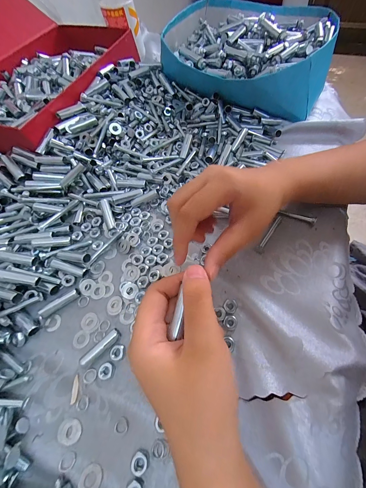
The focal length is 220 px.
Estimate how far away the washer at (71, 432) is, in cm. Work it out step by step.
Edges: (69, 418), (69, 446)
True span ≈ 2.3 cm
Apparent span = 446 − 418 = 28 px
Depth = focal length × true span / apparent span = 220 × 2.3 / 28 = 18.1 cm
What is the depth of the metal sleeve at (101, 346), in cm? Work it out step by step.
Edges: (81, 366), (118, 331)
True span ≈ 4.9 cm
Apparent span = √((118 − 81)² + (366 − 331)²) = 51 px
Depth = focal length × true span / apparent span = 220 × 4.9 / 51 = 21.1 cm
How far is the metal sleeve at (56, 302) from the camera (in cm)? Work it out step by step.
Edges: (38, 317), (78, 290)
True span ≈ 5.2 cm
Apparent span = √((78 − 38)² + (317 − 290)²) = 48 px
Depth = focal length × true span / apparent span = 220 × 5.2 / 48 = 23.8 cm
